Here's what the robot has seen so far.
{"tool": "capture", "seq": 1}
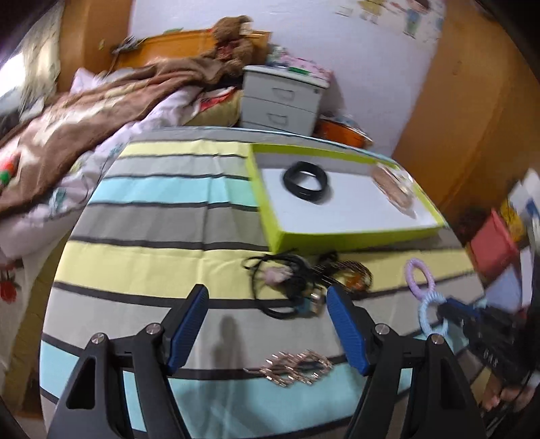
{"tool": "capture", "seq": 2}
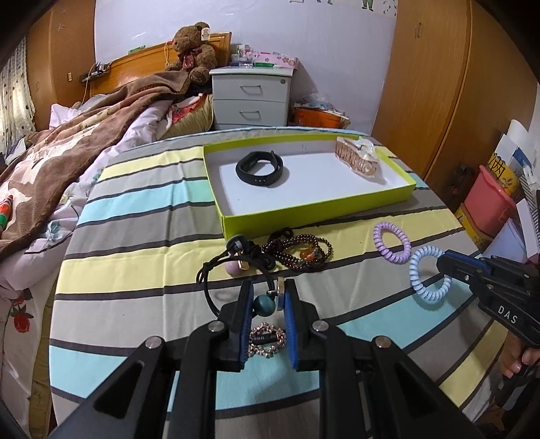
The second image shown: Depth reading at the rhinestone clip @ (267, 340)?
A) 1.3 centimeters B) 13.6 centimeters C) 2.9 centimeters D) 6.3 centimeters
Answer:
B
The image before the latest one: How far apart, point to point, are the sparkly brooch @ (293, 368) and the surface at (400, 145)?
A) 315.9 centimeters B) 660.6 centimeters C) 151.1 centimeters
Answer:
C
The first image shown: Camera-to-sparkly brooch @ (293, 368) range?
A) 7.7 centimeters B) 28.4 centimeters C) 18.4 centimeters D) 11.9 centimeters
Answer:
D
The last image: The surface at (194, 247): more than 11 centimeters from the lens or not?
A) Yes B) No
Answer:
A
